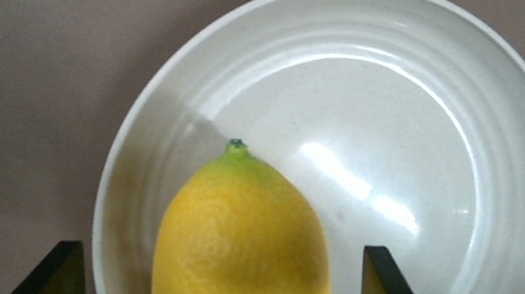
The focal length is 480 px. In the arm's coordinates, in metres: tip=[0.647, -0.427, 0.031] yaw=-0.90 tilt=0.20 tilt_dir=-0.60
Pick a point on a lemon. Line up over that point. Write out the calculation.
Lemon: at (241, 264)
Going straight down, the gripper lands at: (224, 268)
Gap right in the image: about 0.002 m
Gap up in the image: about 0.012 m
Image right, in the arm's axes = (cos(yaw), sin(yaw)) = (cos(-0.90), sin(-0.90)) = (0.622, -0.783)
Image up, in the arm's axes = (-sin(yaw), cos(yaw)) = (0.783, 0.622)
Move = gap right * image right + gap up * image up = 0.002 * (0.622, -0.783) + 0.012 * (0.783, 0.622) = (0.011, 0.006) m
Goal = tip + move = (0.647, -0.427) + (0.011, 0.006) = (0.658, -0.421) m
Length of the move = sqrt(0.011^2 + 0.006^2) = 0.013 m
Already lined up (within 0.02 m)? 0.013 < 0.02, so yes
